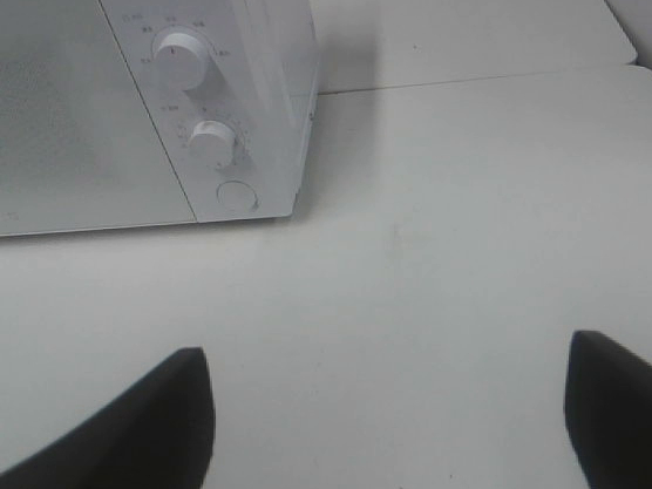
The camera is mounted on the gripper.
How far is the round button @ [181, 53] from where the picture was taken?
approx. 41.6 centimetres
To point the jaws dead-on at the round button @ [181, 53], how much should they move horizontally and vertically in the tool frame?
left: 13.1 centimetres, up: 3.9 centimetres
